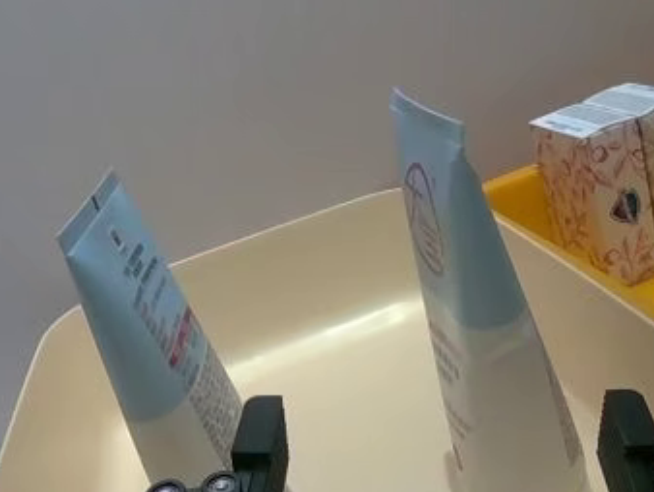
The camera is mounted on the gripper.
Work out how far the spot at (20, 477) is from the camera's viewpoint. Round it.
=> 0.33m from the camera.
please estimate depth for the spot at (95, 316)
Round it.
=> The depth is 0.23m.
What is the depth value of the spot at (88, 175)? Round it.
=> I'd say 0.46m.
Answer this for the image: the spot at (610, 194) closer to the camera than the spot at (455, 53)? Return a boolean.
=> true
I need to know which is nearer the camera, the spot at (78, 8) or the spot at (569, 291).
=> Should be the spot at (569, 291).
Compute the norm of the vector from the spot at (95, 316) to the spot at (88, 175). Round it.
=> They're about 0.25m apart.
